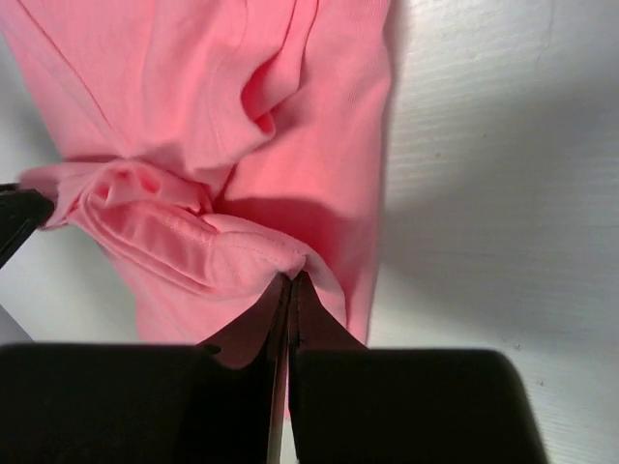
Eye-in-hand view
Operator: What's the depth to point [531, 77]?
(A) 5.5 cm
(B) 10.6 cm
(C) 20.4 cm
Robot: B
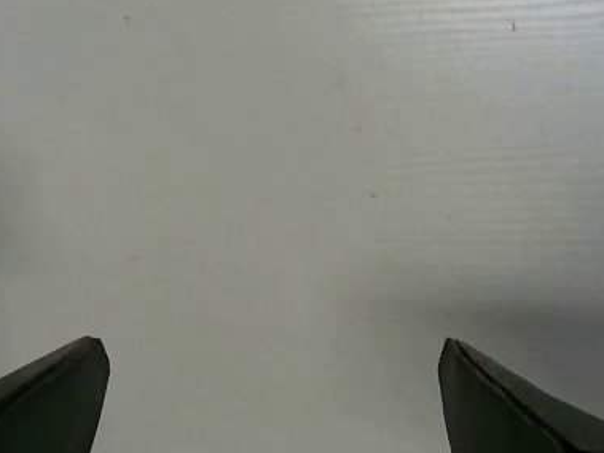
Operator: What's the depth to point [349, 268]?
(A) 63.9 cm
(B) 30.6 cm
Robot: B
